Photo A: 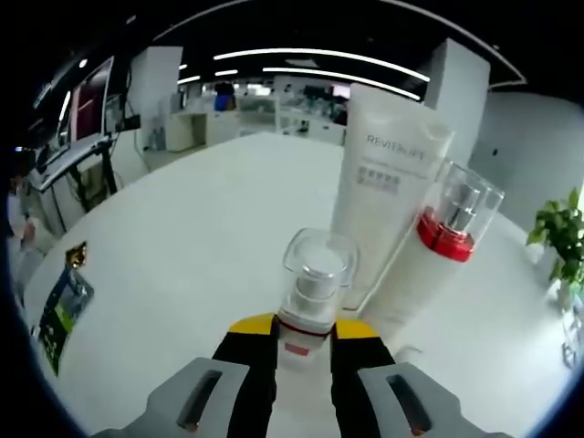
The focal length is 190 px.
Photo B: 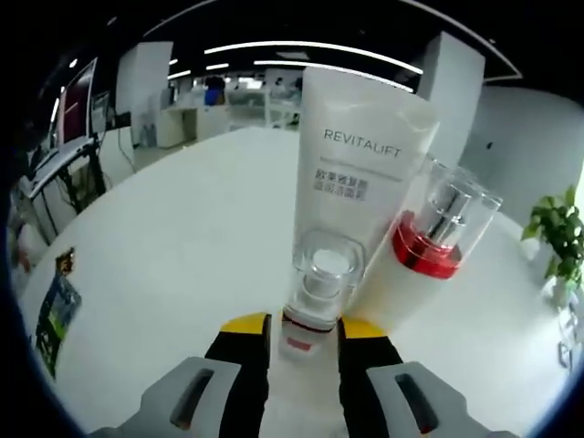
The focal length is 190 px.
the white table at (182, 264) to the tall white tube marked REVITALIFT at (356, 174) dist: 21 centimeters
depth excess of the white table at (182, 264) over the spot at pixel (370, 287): 10 centimeters
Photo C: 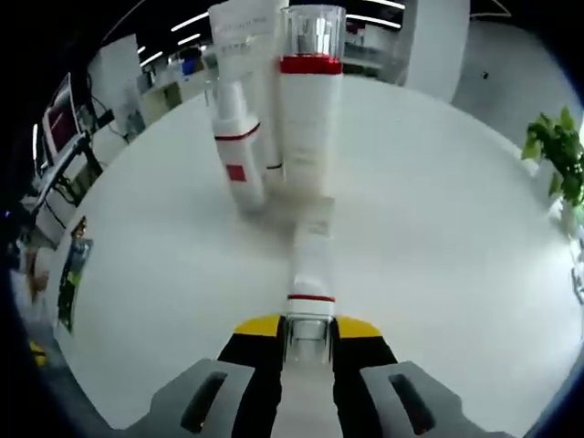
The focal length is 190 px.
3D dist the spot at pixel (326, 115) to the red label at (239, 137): 6 centimeters
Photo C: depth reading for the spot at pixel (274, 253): 15 centimeters
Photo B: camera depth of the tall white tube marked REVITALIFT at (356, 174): 7 centimeters
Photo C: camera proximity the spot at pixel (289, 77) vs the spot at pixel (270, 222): The spot at pixel (289, 77)
